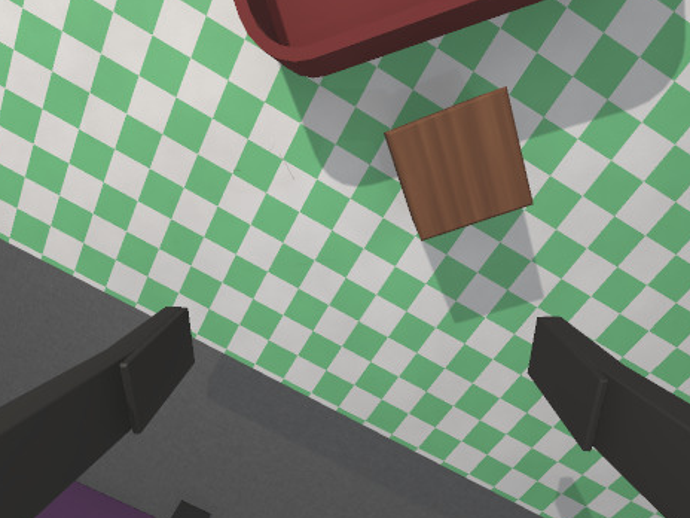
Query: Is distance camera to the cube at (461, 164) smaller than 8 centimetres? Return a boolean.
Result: false
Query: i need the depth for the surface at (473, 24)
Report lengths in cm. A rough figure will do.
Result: 19 centimetres
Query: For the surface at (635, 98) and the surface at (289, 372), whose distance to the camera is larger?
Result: the surface at (289, 372)
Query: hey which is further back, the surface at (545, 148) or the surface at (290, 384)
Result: the surface at (290, 384)
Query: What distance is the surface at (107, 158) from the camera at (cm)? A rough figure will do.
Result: 22 centimetres
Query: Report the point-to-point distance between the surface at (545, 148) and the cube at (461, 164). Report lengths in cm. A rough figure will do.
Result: 8 centimetres
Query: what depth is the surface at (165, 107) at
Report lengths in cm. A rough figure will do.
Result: 21 centimetres
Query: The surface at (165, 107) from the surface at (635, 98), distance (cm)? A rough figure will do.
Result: 26 centimetres
